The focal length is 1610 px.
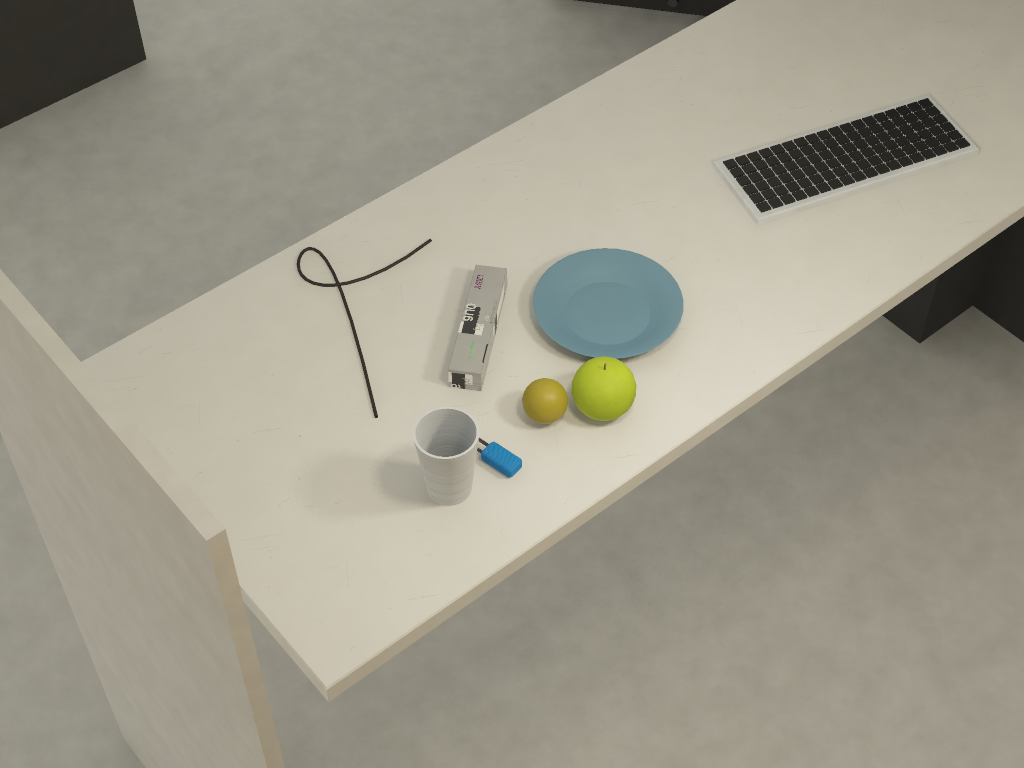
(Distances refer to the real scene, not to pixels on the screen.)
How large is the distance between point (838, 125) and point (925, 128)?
0.125 metres

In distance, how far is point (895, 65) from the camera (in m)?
2.442

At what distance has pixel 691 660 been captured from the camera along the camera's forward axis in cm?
278.8

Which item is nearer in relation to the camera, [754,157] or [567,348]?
[567,348]

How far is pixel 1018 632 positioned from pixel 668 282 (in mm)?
1125

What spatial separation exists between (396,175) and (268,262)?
1.433 metres

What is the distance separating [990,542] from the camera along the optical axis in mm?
2941

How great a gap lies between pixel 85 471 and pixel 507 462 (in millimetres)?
499

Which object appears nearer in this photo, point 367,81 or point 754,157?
point 754,157

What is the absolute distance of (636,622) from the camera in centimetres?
283.7

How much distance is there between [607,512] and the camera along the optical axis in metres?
2.990

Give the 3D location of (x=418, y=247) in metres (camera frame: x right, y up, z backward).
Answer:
(-0.127, 0.186, -2.193)

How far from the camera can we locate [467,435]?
189.5 centimetres

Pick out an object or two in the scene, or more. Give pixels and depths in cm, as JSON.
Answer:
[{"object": "plate", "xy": [608, 303], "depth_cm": 212.5}, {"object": "ball", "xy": [545, 401], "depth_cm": 195.9}]

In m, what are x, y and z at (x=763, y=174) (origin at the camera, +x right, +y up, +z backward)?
(0.353, 0.294, -2.264)

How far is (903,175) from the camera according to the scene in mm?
2273

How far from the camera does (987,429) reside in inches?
122.41

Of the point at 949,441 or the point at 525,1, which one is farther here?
the point at 525,1
